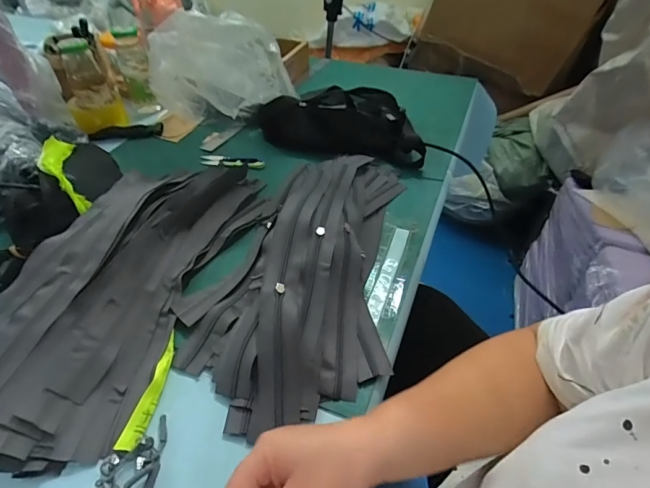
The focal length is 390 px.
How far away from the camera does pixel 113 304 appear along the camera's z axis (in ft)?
1.444

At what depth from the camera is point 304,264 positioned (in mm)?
454

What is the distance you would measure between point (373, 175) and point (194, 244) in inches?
12.06

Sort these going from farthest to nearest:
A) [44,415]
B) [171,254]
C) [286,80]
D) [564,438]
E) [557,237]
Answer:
[557,237] → [286,80] → [171,254] → [44,415] → [564,438]

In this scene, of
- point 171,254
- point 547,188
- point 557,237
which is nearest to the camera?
point 171,254

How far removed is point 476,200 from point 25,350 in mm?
1464

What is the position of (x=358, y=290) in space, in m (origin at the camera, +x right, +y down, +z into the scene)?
(0.041, 0.058, 0.487)

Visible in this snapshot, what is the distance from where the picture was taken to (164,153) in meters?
0.730

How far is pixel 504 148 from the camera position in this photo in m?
1.420

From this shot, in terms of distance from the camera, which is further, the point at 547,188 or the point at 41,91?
the point at 547,188

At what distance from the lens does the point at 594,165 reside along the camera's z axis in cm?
123.2

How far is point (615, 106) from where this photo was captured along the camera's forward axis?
1116mm

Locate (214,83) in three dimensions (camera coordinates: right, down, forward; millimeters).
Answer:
(-186, -269, 663)

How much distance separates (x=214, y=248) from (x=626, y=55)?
1212 millimetres

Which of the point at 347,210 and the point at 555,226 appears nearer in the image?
the point at 347,210

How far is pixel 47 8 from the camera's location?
83.70 inches

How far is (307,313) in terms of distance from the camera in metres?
0.427

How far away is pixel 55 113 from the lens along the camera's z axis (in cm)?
73.5

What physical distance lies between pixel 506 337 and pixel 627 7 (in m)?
1.102

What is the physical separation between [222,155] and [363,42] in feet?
4.279

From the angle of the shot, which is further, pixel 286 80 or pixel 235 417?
pixel 286 80

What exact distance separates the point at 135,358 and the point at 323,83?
88.7 cm

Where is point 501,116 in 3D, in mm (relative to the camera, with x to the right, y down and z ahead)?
(683, -491, 1523)
